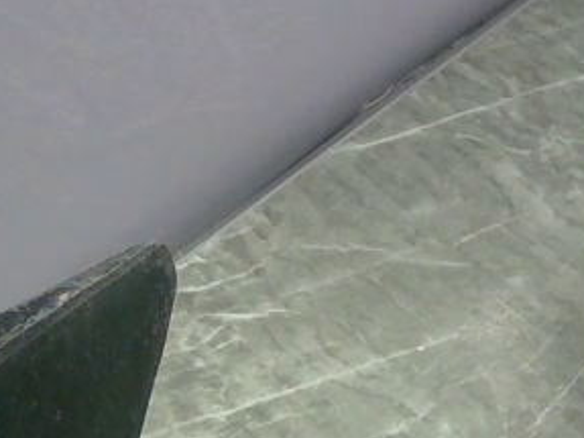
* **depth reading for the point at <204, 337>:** 437 millimetres.
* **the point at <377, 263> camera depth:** 440 millimetres.
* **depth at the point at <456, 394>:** 404 millimetres.
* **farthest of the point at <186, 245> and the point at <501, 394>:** The point at <186, 245>.
